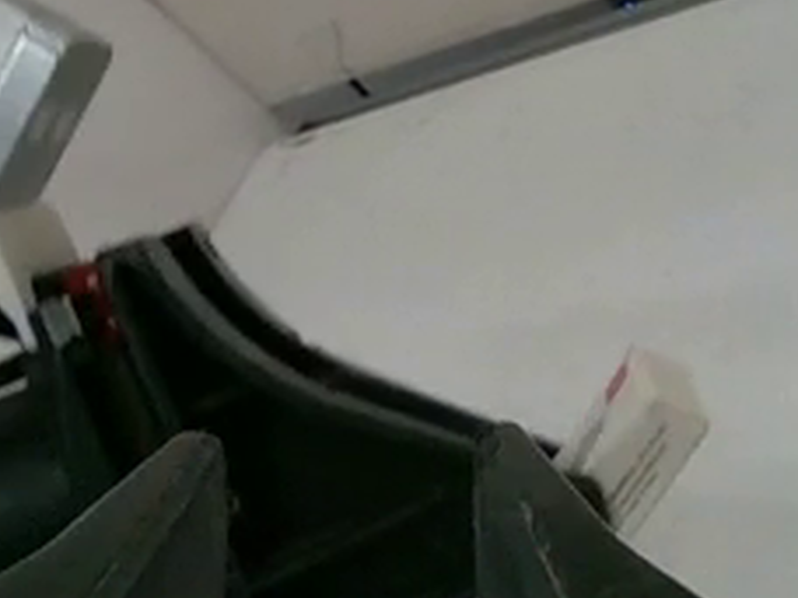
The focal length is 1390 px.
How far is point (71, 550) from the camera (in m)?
0.107
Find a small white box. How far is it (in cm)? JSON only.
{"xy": [645, 424], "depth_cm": 30.4}
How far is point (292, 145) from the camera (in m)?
1.047
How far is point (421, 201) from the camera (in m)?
0.839
